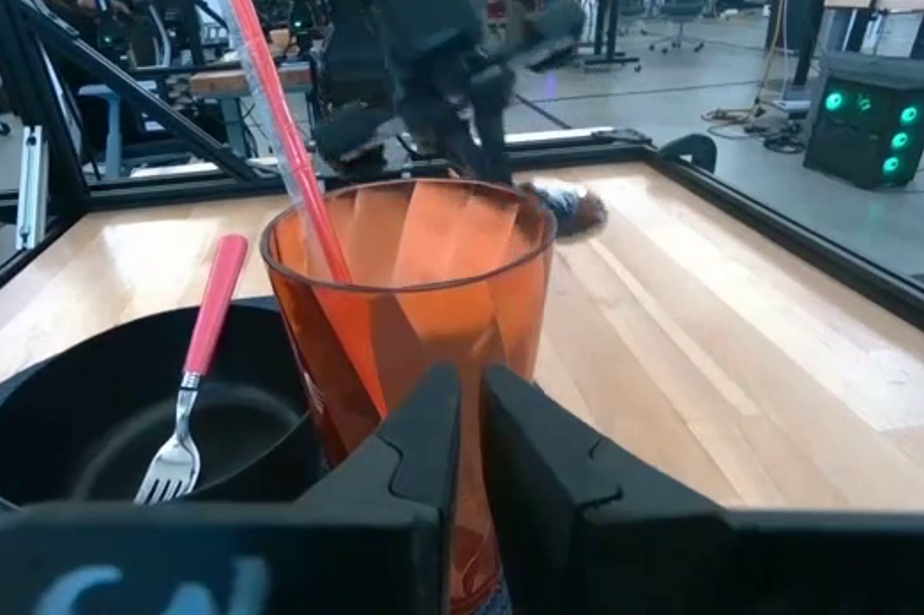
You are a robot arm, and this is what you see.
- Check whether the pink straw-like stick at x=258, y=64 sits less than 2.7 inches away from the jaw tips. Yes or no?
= No
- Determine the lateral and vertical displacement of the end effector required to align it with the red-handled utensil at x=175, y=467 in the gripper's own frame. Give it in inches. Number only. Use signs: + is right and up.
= (-5.5, -5.3)
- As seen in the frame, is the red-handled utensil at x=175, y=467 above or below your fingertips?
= Below
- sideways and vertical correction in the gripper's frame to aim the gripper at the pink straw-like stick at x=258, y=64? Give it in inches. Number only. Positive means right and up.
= (-2.5, 2.5)
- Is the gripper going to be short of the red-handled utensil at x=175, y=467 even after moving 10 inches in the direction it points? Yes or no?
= No
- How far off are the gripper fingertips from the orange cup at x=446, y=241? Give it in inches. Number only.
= 4.3
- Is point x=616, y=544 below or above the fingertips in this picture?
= Below
